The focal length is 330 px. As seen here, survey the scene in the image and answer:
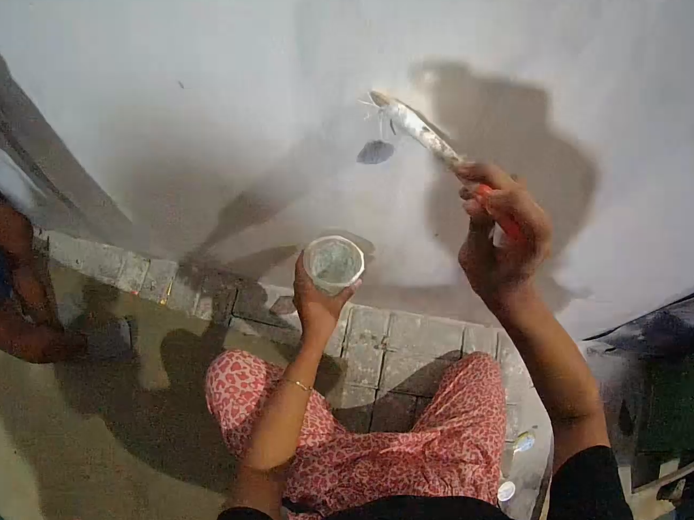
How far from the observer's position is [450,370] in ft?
2.473

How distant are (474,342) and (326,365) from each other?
1.380ft

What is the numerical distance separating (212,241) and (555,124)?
2.401 feet

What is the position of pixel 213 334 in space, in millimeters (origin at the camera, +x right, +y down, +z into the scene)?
(-374, 211, 856)

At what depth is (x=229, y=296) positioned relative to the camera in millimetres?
900

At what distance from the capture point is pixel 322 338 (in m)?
0.463

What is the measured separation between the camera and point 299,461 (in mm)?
424

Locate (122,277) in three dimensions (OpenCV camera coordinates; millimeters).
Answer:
(-728, 59, 890)

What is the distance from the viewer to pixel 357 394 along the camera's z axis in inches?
31.81

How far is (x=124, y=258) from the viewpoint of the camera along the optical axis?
93.0cm

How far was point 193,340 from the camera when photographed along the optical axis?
0.839 m

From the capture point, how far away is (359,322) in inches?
34.92

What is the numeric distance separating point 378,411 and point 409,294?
32.9cm

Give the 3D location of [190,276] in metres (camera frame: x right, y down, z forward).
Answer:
(-0.483, 0.051, 0.938)

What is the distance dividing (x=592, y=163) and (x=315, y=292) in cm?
42.4

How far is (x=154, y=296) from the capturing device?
88.0 cm
